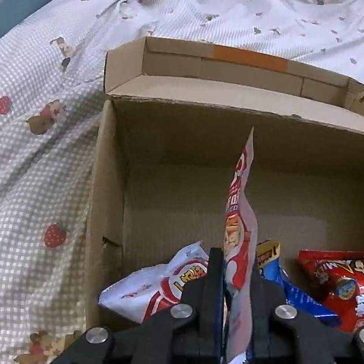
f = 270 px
<question>What depth does the camera see the red bag seen at (358, 290) at?</question>
<answer>~0.177 meters.</answer>
<question>What depth does the camera see point (131, 308) at?</question>
<answer>~0.136 meters.</answer>
<question>What depth does the camera see the open cardboard box seen at (318, 188) at?</question>
<answer>~0.265 meters.</answer>
<question>What depth does the camera see the white-red bag seen at (158, 285) at?</question>
<answer>~0.150 meters.</answer>
<question>What depth does the camera see point (177, 189) at?</question>
<answer>~0.252 meters.</answer>
